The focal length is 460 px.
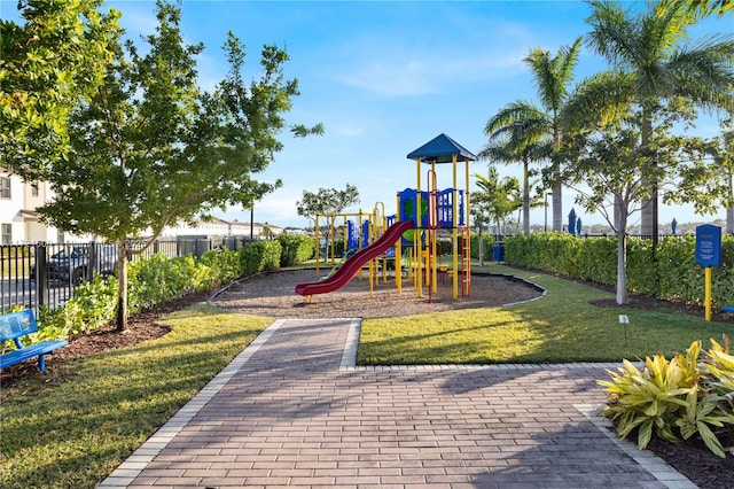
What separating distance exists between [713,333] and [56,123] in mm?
9922

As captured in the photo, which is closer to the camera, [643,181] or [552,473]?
[552,473]

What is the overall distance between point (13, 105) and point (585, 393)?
21.5 ft

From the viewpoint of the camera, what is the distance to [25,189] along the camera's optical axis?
2941 cm

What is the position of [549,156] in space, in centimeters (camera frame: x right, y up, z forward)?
(490, 235, 1241)

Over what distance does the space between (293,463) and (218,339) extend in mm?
4843

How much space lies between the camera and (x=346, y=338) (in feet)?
26.7

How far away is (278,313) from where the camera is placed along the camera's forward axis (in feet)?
35.9

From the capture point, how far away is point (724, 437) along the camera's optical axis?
153 inches

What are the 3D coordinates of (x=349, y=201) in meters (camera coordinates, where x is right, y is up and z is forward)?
(-1.57, 3.80, 41.00)

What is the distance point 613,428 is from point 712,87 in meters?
14.9

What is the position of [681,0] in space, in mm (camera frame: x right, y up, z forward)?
(8863, 6862, 13055)

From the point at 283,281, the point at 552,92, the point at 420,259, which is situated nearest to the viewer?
the point at 420,259

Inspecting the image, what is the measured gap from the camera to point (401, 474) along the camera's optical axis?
11.5 feet

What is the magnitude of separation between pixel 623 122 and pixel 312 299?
1145cm

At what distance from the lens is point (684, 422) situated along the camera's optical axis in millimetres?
3943

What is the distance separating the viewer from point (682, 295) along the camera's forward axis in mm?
10617

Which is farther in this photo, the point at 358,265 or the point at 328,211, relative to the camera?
the point at 328,211

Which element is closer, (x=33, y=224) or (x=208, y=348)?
(x=208, y=348)

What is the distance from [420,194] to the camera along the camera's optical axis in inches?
535

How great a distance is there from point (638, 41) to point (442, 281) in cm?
1030

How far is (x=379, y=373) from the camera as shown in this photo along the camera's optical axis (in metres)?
6.05

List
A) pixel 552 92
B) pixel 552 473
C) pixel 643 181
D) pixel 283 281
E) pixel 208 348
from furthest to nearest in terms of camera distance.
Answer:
pixel 552 92 > pixel 283 281 > pixel 643 181 > pixel 208 348 > pixel 552 473
